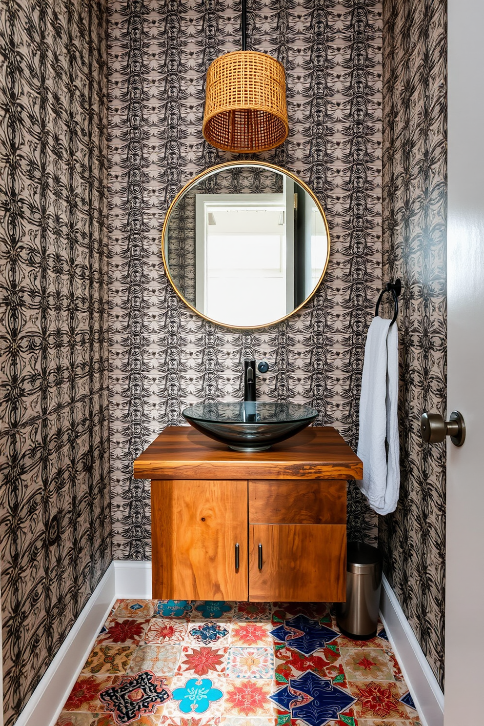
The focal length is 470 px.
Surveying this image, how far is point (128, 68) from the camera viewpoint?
207cm

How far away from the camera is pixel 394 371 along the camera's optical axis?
168 centimetres

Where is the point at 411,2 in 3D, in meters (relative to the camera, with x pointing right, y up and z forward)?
(0.60, 1.27, 1.64)

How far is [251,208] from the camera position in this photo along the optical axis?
204 centimetres

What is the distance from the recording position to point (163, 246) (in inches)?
80.9

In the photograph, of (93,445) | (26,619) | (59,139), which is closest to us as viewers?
(26,619)

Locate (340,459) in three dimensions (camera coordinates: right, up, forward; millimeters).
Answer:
(343, -336, 1614)

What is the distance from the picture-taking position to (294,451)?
1721 mm

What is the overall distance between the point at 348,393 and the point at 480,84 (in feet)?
4.97

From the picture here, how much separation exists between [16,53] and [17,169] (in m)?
0.30

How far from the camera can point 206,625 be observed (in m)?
1.91

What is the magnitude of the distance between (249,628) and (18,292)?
5.08ft

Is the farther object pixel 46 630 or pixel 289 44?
pixel 289 44

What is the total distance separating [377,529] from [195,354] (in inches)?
45.0

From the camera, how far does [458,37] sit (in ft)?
2.59

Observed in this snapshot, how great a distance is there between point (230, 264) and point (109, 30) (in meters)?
1.17

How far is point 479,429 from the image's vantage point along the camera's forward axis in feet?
2.33

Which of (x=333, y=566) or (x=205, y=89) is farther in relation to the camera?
(x=205, y=89)

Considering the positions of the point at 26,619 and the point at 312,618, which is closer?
the point at 26,619

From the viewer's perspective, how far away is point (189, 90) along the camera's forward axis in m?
2.06

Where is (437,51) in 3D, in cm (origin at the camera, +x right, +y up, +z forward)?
(58, 92, 138)

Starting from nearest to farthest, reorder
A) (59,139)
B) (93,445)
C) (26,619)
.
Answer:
(26,619), (59,139), (93,445)

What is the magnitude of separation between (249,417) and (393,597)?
0.89 metres
